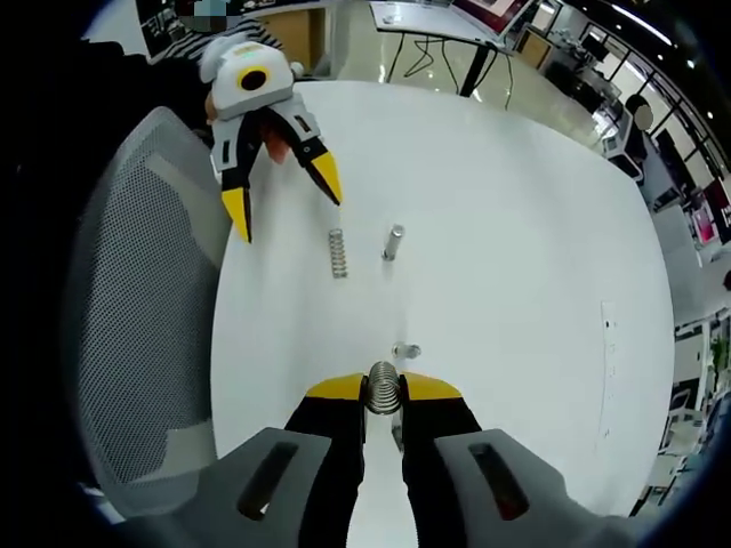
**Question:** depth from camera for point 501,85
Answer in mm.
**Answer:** About 1862 mm.

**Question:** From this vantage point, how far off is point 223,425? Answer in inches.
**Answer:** About 7.4 in.

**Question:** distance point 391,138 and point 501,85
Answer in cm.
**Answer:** About 283.0 cm.

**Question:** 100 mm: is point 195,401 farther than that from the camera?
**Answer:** Yes.

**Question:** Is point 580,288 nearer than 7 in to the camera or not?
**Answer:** No.

